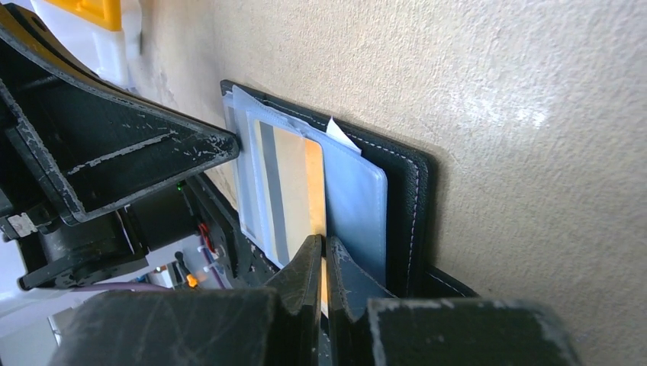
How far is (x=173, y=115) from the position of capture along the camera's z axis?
0.551ft

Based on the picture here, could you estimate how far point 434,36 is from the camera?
3.18 inches

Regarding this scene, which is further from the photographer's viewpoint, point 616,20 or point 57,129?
point 57,129

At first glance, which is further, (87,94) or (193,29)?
(193,29)

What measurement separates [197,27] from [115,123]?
0.087 metres

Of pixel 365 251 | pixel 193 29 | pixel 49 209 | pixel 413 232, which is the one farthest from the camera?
pixel 193 29

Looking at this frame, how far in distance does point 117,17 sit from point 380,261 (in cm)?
28.7

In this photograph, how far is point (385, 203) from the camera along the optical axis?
0.108 m

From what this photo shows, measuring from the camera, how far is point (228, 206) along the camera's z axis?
30.9 centimetres

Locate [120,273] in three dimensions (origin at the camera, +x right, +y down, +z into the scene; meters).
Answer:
(-0.197, 0.081, 0.309)

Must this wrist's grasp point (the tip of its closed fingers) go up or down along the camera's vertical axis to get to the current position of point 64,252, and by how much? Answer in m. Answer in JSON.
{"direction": "down", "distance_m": 0.030}

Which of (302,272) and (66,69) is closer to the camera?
(302,272)

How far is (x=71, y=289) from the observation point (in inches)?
11.60

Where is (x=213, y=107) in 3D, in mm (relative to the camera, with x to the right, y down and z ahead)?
(-85, -58, 240)

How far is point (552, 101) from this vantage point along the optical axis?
0.065 metres

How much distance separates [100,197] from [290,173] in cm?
9.4

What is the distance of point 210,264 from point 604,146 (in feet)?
1.487

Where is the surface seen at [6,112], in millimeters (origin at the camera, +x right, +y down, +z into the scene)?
(-132, -31, 133)

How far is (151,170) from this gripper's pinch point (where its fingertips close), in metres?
0.099

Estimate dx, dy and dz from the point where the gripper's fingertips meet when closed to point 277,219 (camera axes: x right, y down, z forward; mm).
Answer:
(-27, -9, 34)

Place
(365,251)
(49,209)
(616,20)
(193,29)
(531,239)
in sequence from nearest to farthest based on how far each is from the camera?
(616,20) → (531,239) → (365,251) → (49,209) → (193,29)

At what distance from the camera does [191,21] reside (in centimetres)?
21.4

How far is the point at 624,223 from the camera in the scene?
2.47 inches

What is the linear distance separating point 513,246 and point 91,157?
179 millimetres

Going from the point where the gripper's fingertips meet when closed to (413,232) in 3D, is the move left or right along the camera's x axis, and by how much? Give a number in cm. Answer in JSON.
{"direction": "right", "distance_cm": 2.8}

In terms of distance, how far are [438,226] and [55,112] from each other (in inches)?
6.74

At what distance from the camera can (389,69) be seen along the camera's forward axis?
0.096 meters
